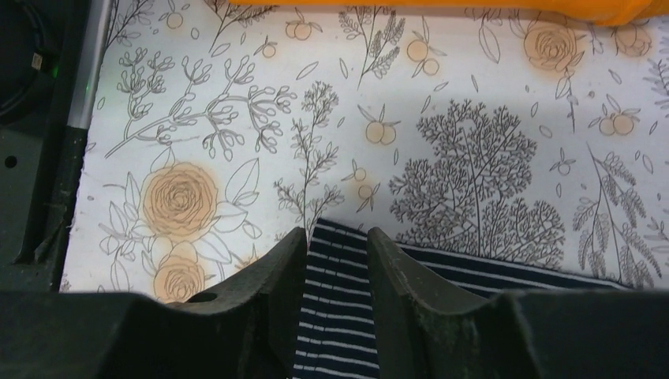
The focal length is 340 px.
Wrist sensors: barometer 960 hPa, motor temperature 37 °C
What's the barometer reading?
The barometer reads 960 hPa.

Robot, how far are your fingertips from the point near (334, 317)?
0.042 m

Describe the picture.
Two dark gripper fingers are at the corner of a dark striped cloth lying on a white surface printed with flowers and leaves.

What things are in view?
A dark striped cloth, a floral-patterned covering, something orange, a black object and two dark gripper fingers.

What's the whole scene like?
A pale surface printed with line-drawn plants and orange-tinted flowers fills most of the view. A dark cloth with light stripes lies at the bottom, between and behind two dark gripper fingers. Something orange runs along the top edge, and a black object with a metallic strip is on the left.

